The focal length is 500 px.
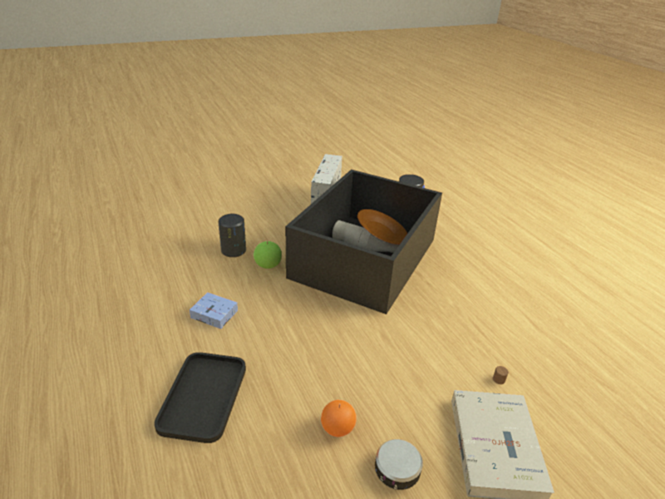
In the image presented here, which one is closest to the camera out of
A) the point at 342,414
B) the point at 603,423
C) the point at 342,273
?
the point at 342,414

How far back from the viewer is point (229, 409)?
1000 millimetres

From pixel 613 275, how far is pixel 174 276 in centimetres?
126.0

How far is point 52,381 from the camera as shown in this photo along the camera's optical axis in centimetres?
105.9

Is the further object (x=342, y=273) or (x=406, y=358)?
(x=342, y=273)

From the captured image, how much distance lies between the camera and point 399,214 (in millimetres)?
1573

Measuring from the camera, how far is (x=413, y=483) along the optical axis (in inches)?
35.02

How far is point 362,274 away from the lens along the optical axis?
4.093 feet

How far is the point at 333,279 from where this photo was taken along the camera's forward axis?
1.300 m

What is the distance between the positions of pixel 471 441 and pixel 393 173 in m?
1.216

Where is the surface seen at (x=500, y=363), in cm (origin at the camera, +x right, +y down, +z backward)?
(39.0, 26.3, -115.7)

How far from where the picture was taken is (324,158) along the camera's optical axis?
1681 mm

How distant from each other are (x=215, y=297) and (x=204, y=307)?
4.3 centimetres

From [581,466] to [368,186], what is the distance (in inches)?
37.14

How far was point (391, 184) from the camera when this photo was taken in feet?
5.025

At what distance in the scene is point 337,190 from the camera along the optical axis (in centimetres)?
150.0

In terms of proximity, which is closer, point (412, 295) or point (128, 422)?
point (128, 422)

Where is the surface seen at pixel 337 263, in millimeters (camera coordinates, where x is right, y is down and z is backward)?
(12, 35, -1268)

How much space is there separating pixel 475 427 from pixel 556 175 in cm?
137.9

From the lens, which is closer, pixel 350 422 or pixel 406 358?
pixel 350 422

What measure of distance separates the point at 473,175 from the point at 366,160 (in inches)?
16.92

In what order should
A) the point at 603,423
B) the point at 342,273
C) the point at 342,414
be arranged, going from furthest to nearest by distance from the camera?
the point at 342,273
the point at 603,423
the point at 342,414

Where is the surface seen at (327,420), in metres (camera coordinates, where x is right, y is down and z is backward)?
(-0.010, 0.325, -0.950)
